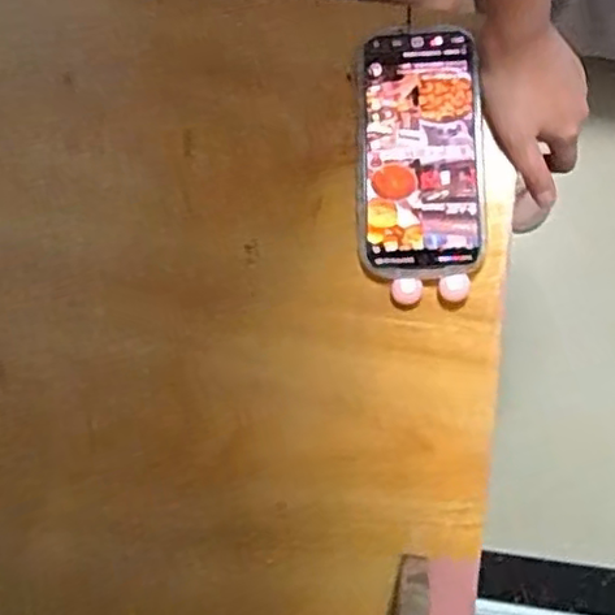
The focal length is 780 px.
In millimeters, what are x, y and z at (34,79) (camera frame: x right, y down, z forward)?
(-192, -163, 565)

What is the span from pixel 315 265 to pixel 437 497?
16.5 cm

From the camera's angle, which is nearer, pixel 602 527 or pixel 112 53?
pixel 112 53

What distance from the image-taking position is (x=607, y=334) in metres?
1.387

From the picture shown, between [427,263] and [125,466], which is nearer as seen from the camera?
[427,263]

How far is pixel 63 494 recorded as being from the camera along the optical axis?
21.34 inches

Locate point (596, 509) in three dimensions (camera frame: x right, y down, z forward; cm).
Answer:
(47.7, 33.0, 129.8)

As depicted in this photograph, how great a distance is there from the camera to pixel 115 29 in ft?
1.837

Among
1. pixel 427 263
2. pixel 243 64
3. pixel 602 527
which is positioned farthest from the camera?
pixel 602 527

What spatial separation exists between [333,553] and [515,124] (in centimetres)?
29.2

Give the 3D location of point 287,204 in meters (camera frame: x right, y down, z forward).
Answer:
(-0.013, -0.070, 0.532)

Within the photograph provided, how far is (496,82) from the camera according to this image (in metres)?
0.477

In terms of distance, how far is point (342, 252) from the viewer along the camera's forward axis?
51.9cm

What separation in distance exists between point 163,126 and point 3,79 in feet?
0.387

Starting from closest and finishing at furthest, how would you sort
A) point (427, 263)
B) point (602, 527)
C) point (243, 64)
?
point (427, 263) < point (243, 64) < point (602, 527)

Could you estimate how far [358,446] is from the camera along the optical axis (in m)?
0.513

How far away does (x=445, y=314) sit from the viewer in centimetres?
50.2

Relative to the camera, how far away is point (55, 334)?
0.560 meters

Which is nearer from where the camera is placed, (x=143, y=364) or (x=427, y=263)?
(x=427, y=263)

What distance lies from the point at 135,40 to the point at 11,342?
221 millimetres

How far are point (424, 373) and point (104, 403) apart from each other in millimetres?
213

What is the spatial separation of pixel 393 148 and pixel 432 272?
86 millimetres

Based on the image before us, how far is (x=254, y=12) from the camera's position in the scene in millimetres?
540
